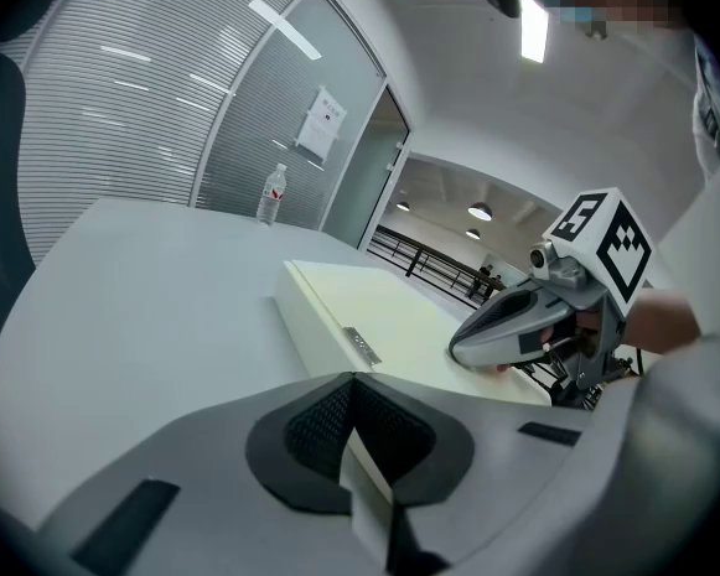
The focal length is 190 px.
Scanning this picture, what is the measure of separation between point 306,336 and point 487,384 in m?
0.183

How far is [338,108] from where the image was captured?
1.054 metres

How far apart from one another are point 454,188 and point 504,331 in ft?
15.204

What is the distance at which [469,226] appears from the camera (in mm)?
3838

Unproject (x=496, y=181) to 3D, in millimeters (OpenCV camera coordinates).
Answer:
(1577, -1208, 1701)

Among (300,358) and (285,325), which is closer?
(300,358)

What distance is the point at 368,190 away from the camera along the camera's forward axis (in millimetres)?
2184

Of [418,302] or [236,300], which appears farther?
[418,302]

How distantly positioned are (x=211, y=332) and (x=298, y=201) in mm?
1395

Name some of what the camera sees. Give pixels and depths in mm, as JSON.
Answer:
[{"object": "folder", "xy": [393, 322], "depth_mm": 190}]

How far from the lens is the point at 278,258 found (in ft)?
1.225

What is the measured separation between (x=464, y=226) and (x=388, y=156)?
274.9 centimetres

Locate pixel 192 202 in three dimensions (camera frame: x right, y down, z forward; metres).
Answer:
(-0.863, -0.437, 0.711)

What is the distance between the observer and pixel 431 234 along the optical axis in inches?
169.35

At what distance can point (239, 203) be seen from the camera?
0.956 meters

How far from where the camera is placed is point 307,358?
0.163 meters

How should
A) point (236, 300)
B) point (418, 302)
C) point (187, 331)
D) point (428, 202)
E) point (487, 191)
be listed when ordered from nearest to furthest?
point (187, 331), point (236, 300), point (418, 302), point (487, 191), point (428, 202)

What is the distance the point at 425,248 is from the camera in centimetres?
230.8
